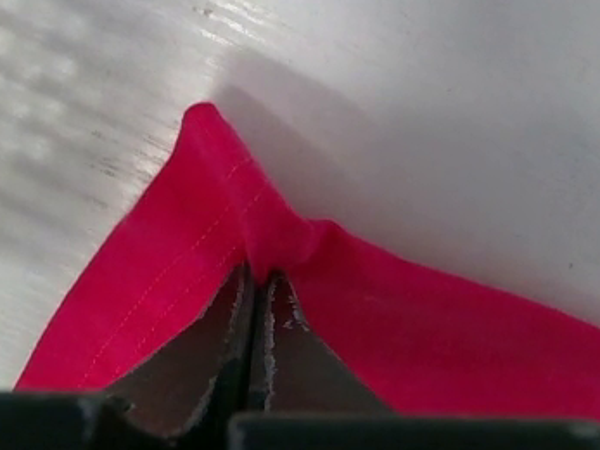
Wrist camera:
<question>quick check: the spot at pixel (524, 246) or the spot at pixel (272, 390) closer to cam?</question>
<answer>The spot at pixel (272, 390).</answer>
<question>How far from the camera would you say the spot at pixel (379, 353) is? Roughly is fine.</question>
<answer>About 17 centimeters.</answer>
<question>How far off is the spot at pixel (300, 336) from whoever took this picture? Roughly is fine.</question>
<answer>About 10 centimeters.</answer>
